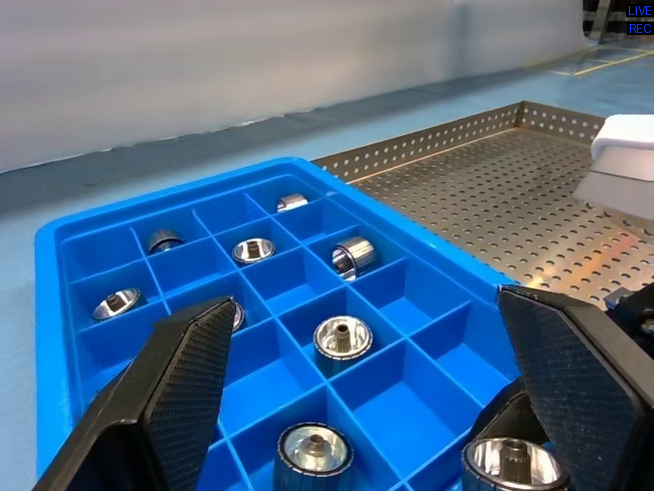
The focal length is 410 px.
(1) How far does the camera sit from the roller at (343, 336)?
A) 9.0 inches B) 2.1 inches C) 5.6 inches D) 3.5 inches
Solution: A
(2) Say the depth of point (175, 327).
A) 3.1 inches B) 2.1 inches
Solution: A
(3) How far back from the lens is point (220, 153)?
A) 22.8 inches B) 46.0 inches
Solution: A
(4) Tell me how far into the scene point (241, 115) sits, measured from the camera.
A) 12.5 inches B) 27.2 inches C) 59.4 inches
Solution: B
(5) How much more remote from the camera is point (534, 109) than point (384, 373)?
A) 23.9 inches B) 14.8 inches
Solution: B
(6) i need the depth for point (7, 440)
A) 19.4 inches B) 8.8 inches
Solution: B
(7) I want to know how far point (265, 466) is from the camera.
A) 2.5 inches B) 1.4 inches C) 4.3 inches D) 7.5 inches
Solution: D
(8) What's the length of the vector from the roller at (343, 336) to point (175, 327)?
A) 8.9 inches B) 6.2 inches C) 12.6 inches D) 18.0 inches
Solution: B
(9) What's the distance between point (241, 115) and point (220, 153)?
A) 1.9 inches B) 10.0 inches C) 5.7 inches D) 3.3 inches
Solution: C
